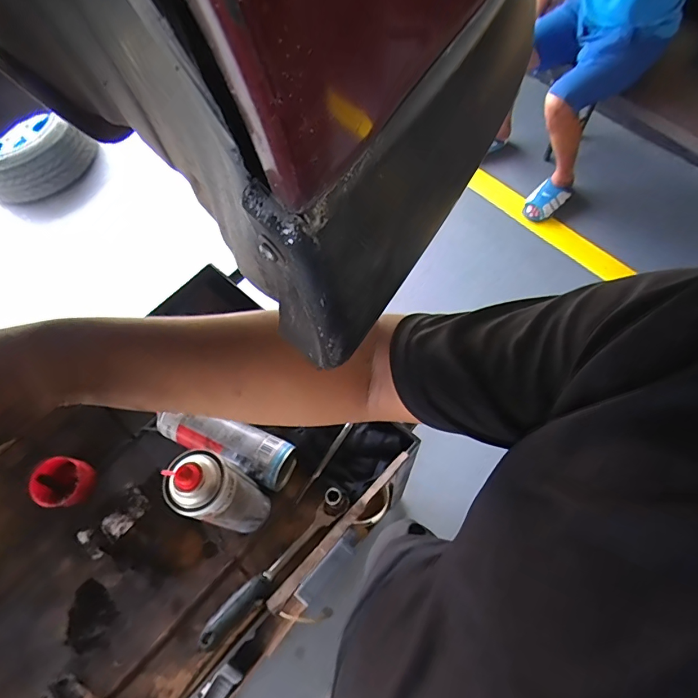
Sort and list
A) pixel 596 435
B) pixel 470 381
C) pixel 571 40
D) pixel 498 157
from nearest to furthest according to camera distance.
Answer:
pixel 596 435 < pixel 470 381 < pixel 571 40 < pixel 498 157

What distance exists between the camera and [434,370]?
30.5 centimetres

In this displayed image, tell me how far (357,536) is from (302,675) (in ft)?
1.216

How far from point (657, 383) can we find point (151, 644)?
0.630m

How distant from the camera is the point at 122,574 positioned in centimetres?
59.0

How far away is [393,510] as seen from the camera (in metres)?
1.278

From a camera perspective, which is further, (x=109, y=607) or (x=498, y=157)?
(x=498, y=157)

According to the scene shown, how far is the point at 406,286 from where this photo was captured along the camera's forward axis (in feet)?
5.719

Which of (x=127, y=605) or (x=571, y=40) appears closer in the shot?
(x=127, y=605)

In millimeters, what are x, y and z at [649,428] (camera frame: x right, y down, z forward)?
(139, 36, 204)

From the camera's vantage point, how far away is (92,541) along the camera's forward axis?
0.608m

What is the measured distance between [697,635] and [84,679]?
65.1 centimetres

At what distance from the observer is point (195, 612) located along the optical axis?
553 millimetres

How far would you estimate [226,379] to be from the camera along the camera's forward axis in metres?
0.306

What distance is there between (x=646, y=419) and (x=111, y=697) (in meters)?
0.649

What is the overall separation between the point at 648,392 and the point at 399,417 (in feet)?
0.645

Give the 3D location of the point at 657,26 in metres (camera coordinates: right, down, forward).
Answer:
(0.921, -0.964, 1.321)

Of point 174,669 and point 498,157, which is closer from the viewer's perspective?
point 174,669

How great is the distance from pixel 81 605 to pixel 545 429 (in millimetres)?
633

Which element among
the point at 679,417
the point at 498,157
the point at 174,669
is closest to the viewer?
the point at 679,417

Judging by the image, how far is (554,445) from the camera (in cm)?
23.8

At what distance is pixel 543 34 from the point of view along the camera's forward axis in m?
1.376

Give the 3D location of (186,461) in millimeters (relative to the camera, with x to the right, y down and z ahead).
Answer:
(-163, 113, 445)
